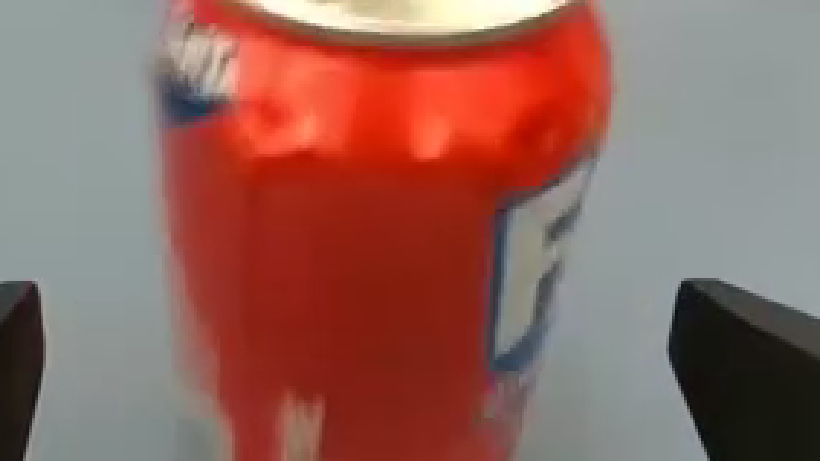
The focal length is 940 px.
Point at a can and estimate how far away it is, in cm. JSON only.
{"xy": [381, 210], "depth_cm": 11.5}
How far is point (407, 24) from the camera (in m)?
0.113
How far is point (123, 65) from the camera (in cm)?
33.9
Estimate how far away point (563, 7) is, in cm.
11.9
